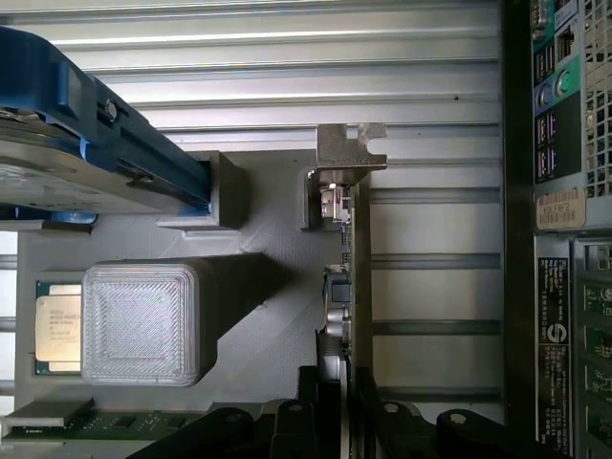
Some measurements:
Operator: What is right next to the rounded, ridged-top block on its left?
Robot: A processor chip
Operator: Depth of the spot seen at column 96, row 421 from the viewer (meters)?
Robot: 0.213
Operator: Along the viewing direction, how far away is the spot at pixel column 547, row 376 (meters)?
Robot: 0.199
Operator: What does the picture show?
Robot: A gripper is at a circuit card with a metal bracket, over a grey tray of computer parts, with a computer's port panel off to the right.
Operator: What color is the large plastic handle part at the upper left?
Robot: Blue
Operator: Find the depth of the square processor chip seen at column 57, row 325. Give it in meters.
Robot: 0.213
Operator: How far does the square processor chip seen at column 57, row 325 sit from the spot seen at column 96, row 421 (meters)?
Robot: 0.059
